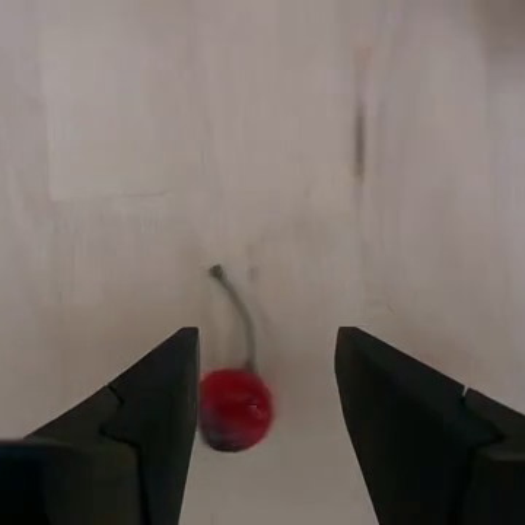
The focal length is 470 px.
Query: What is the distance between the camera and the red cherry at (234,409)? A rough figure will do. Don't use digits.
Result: thirteen centimetres
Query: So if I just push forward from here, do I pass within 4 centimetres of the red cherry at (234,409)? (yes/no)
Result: yes
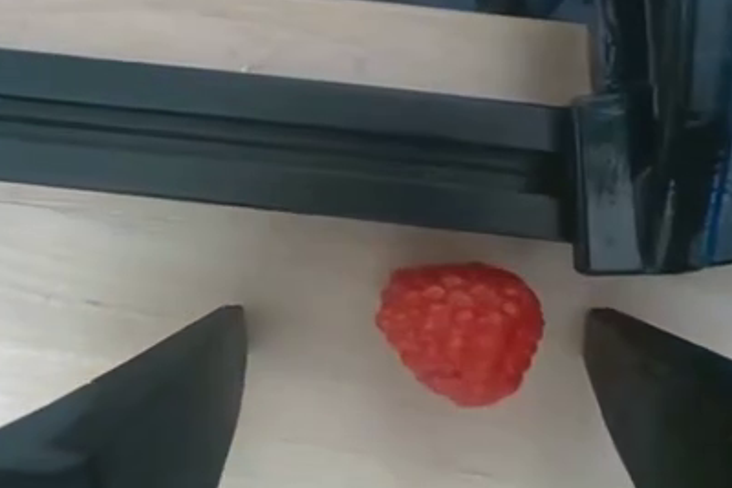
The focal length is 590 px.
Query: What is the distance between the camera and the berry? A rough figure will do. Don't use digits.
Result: ten centimetres
